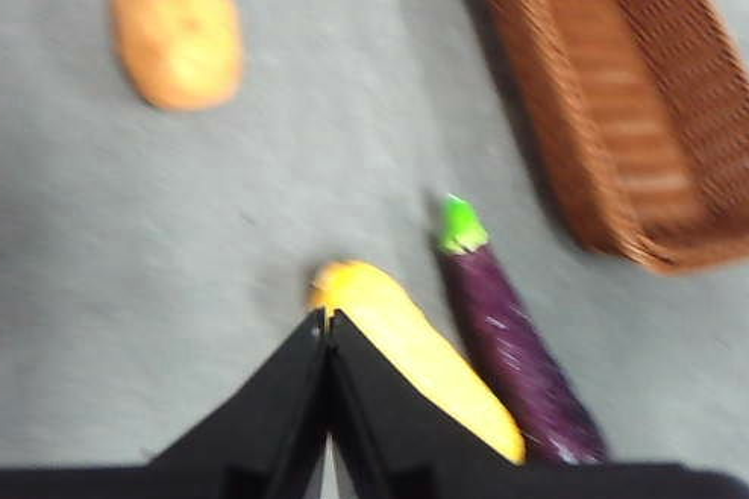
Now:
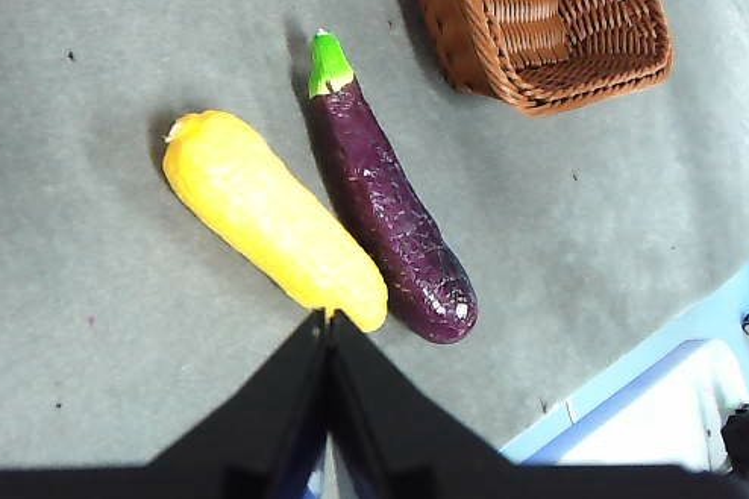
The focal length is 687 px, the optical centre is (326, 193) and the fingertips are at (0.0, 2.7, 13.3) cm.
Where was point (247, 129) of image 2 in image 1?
[387, 280]
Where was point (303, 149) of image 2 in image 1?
[440, 301]
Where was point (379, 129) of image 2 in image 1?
[511, 286]
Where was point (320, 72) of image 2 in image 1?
[452, 233]
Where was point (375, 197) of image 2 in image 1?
[507, 348]
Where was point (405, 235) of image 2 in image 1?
[537, 386]
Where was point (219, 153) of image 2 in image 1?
[360, 299]
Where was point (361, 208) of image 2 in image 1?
[493, 357]
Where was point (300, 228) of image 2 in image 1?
[434, 371]
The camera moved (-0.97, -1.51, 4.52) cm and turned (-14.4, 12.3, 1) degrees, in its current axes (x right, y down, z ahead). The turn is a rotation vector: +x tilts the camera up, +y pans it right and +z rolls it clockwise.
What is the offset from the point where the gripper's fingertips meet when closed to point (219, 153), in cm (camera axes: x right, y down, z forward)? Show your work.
In image 1: (360, 299)
Lens distortion: small
Corrected for the turn = (360, 299) rotated by (14.4, -12.3, -1) degrees = (211, 126)
Disparity in y = 126 - 153 = -27 px
Pixels from centre = 126 - 193 = -67 px
Depth = (focal length × move down - pixels from centre × move ahead) / disparity = (687 × (-1.51) - (-67) × 4.52) / (-27) = (-1037.37 - (-302.84)) / (-27) = -734.53 / (-27) = 27.2 cm
Right of the camera = (x - centre x) × depth / focal length = (219 - 326) × 27.2 / 687 = -4.2 cm
Down from the camera = (y - centre y) × depth / focal length = (153 - 193) × 27.2 / 687 = -1.6 cm
Offset = (right, down, depth) - fingertips = (-4.2, -1.6, 27.2) - (0.0, 2.7, 13.3) = (-4.2, -4.3, 13.9) cm
Would the fingertips close on that exact spot? no
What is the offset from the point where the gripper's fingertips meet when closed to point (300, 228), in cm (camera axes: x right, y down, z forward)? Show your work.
In image 1: (434, 371)
Lens distortion: small
Corrected for the turn = (434, 371) rotated by (14.4, -12.3, -1) degrees = (285, 192)
Disparity in y = 192 - 228 = -36 px
Pixels from centre = 192 - 193 = -1 px
Depth = (focal length × move down - pixels from centre × move ahead) / disparity = (687 × (-1.51) - (-1) × 4.52) / (-36) = (-1037.37 - (-4.52)) / (-36) = -1032.85 / (-36) = 28.7 cm
Right of the camera = (x - centre x) × depth / focal length = (300 - 326) × 28.7 / 687 = -1.1 cm
Down from the camera = (y - centre y) × depth / focal length = (228 - 193) × 28.7 / 687 = 1.5 cm
Offset = (right, down, depth) - fingertips = (-1.1, 1.5, 28.7) - (0.0, 2.7, 13.3) = (-1.1, -1.2, 15.4) cm
Would the fingertips close on that exact spot? no
